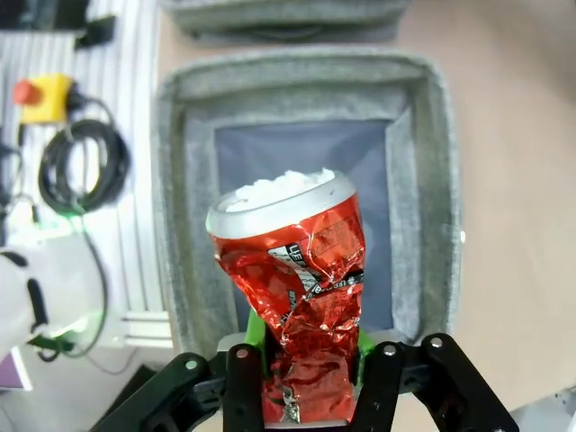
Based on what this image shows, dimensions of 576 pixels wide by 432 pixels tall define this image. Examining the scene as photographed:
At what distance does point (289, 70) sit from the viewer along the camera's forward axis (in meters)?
0.232

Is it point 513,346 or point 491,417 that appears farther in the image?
point 513,346

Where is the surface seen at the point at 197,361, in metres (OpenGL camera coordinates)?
(-0.031, -0.048, -0.103)

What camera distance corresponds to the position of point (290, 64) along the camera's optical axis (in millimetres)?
226

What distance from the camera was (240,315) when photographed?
30.9 cm

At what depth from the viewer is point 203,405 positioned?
0.327 ft

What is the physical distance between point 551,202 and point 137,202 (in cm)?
55.7

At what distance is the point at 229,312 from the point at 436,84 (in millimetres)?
272

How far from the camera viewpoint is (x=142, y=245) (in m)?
0.447

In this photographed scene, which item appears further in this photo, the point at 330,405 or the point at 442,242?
the point at 442,242

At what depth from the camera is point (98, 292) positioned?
1.433 feet

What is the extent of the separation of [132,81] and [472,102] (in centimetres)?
46.7

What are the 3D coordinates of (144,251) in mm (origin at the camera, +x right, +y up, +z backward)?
(-210, -43, -447)

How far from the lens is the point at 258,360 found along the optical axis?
4.09 inches

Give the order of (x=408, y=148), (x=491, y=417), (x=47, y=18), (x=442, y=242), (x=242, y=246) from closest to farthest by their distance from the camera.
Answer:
(x=491, y=417) < (x=242, y=246) < (x=442, y=242) < (x=408, y=148) < (x=47, y=18)

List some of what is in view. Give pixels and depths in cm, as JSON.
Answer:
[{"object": "Can basket", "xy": [181, 180], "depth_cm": 27.1}, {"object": "crushed red can", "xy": [306, 261], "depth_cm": 10.2}]

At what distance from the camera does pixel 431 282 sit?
27.2cm
